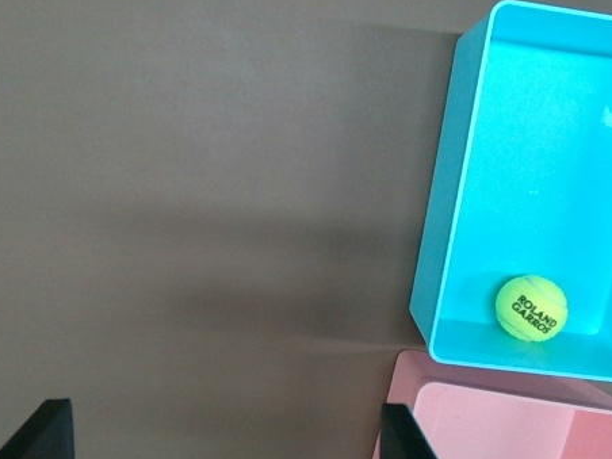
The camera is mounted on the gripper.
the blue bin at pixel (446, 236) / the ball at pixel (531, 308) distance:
0.137 metres
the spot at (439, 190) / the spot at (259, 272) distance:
0.206 metres
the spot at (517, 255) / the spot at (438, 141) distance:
0.155 metres
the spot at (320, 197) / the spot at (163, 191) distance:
0.166 metres
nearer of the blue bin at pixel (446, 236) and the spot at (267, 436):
The blue bin at pixel (446, 236)
